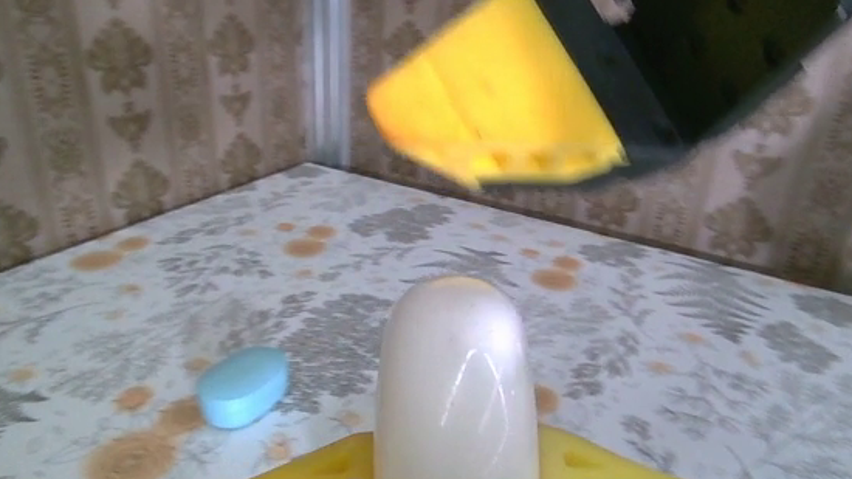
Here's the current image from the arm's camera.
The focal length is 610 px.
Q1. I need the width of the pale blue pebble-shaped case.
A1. approx. 5.4 cm

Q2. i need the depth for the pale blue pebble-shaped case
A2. approx. 35.7 cm

